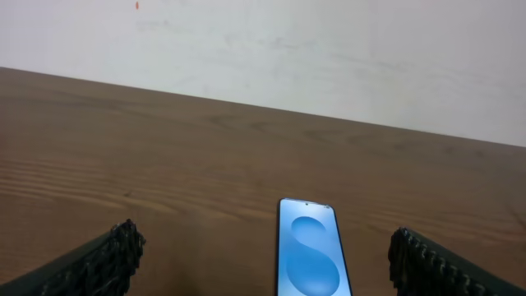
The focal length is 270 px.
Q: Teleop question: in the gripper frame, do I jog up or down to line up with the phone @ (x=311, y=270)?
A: In the gripper's frame, the vertical direction toward the phone @ (x=311, y=270) is down.
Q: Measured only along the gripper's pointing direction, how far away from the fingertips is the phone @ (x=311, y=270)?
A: The approach depth from the fingertips to the phone @ (x=311, y=270) is about 11.7 centimetres.
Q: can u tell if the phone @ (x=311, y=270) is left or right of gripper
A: The phone @ (x=311, y=270) lies to the gripper's right.
